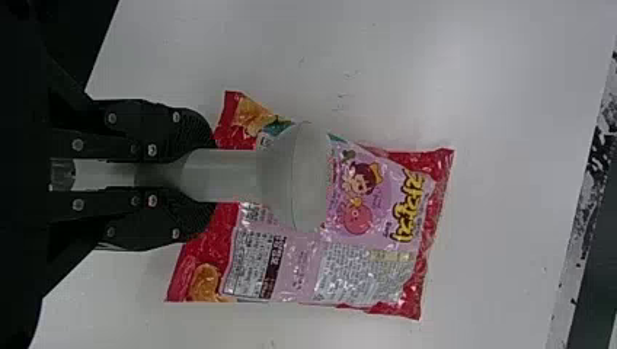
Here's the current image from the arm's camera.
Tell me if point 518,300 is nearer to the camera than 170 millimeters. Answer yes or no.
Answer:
No.
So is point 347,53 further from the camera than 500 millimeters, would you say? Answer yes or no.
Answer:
No.
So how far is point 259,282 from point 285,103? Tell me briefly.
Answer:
As the crow flies, point 259,282 to point 285,103 is 165 millimeters.
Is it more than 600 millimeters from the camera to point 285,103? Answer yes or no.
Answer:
No.
